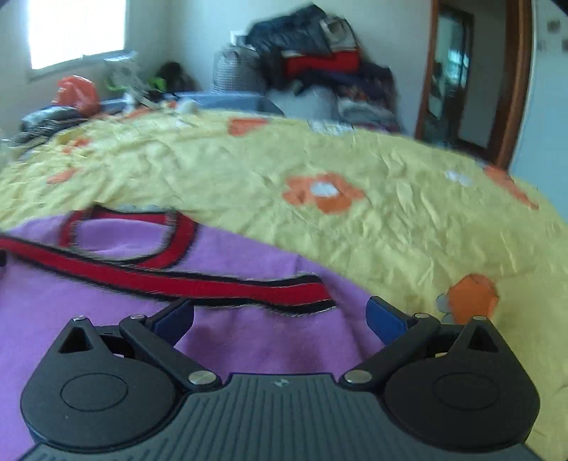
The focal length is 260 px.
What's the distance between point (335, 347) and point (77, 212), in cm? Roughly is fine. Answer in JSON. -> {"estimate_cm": 30}
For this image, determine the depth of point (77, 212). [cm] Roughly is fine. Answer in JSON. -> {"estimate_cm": 24}
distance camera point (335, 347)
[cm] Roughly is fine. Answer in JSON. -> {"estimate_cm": 14}
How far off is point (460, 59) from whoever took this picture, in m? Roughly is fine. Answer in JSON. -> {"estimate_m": 2.42}
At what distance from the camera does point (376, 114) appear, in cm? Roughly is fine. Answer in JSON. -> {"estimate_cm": 166}
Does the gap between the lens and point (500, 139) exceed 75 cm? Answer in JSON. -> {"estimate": true}
